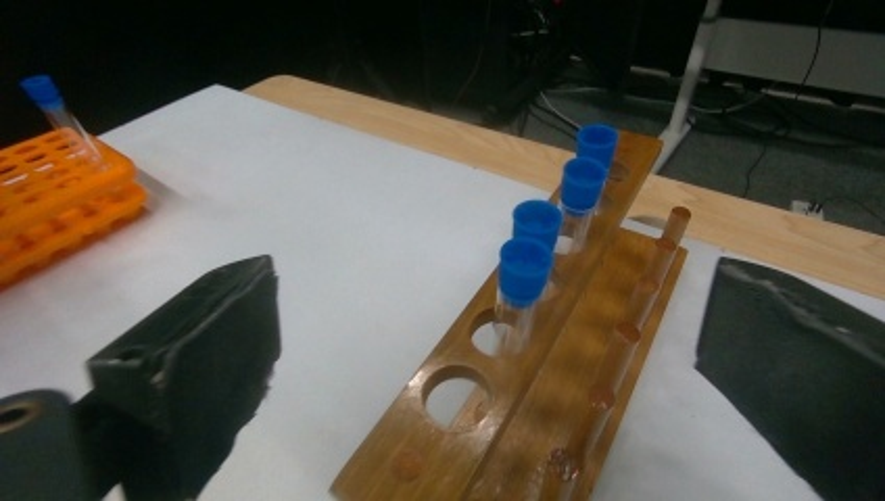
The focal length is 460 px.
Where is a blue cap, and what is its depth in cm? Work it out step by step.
Position in the image: (527, 257)
Endpoints: (525, 239), (525, 305)
Span in the image = 305 - 239 = 66 px
True span ≈ 2.1 cm
Distance = focal length * true span / span in the image = 460 * 2.1 / 66 = 14.6 cm
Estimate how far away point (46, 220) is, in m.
0.323
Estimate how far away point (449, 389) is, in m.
0.245
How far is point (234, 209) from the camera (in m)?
0.381
